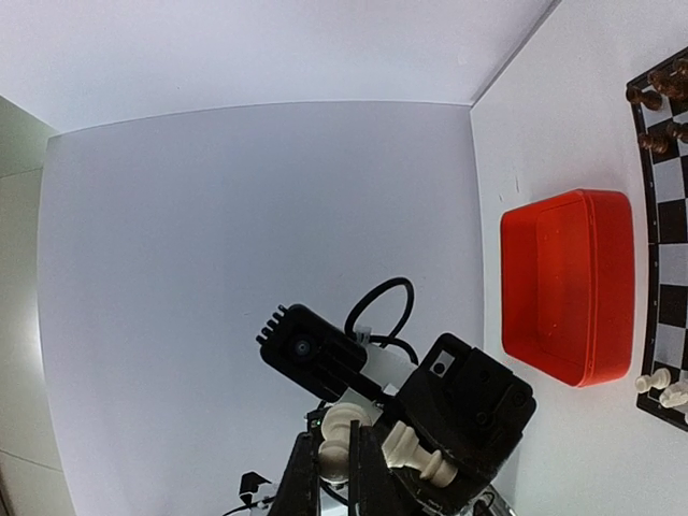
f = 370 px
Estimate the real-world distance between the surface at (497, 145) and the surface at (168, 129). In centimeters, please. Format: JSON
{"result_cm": 63.7}
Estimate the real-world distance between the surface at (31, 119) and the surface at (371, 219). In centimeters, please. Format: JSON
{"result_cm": 78.7}
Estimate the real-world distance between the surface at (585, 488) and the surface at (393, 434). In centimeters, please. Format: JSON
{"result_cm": 33.3}
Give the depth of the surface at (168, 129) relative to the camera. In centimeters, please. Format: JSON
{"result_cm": 68.6}
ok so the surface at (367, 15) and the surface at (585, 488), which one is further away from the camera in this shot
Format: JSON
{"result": "surface at (367, 15)"}
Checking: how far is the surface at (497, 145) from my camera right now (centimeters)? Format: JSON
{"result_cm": 56.1}
